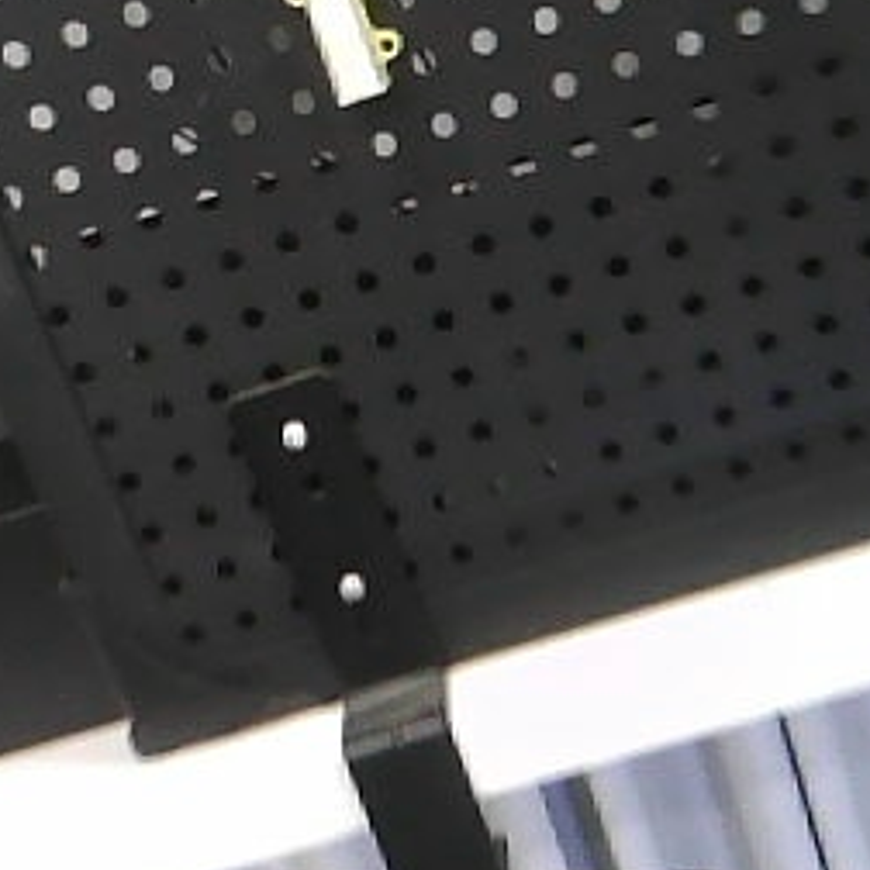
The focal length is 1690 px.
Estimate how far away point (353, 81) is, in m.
0.400
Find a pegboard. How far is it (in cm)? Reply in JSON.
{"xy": [747, 239], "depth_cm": 43.2}
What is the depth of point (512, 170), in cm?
43.0
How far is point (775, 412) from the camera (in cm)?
45.0
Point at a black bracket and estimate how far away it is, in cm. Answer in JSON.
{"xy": [302, 450], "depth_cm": 45.1}
